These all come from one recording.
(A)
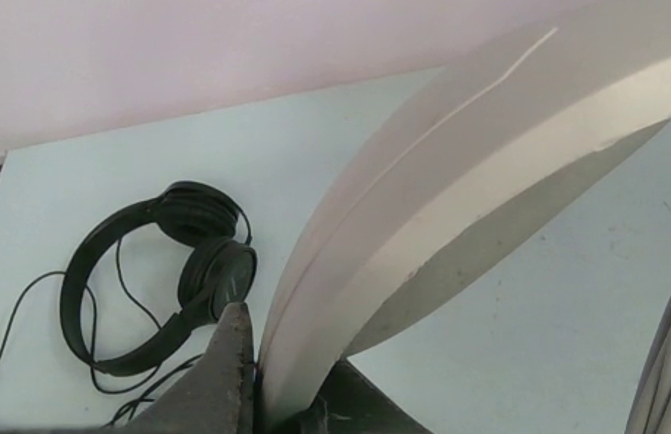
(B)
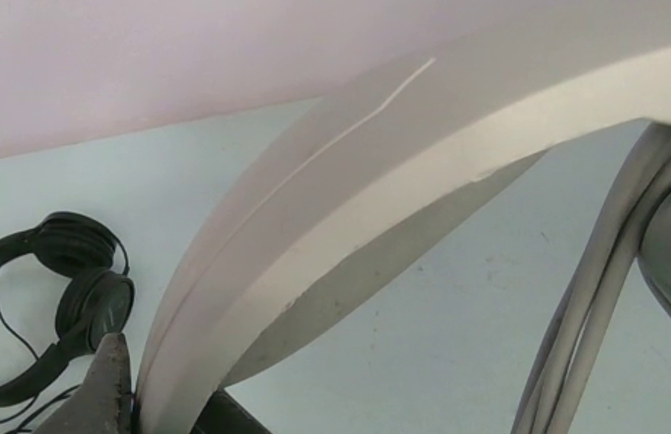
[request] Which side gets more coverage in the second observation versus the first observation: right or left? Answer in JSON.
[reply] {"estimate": "right"}
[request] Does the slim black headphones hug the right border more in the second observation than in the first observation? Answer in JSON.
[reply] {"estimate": "no"}
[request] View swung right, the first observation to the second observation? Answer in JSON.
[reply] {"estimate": "yes"}
